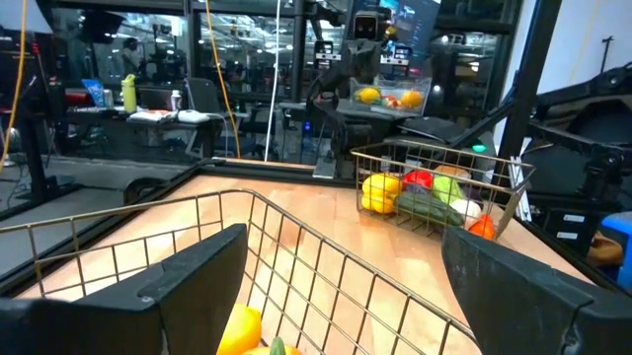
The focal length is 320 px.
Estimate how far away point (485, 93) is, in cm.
344.0
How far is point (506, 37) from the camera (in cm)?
322.1
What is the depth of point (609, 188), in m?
0.748
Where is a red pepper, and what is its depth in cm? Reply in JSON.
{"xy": [420, 177], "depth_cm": 62.5}
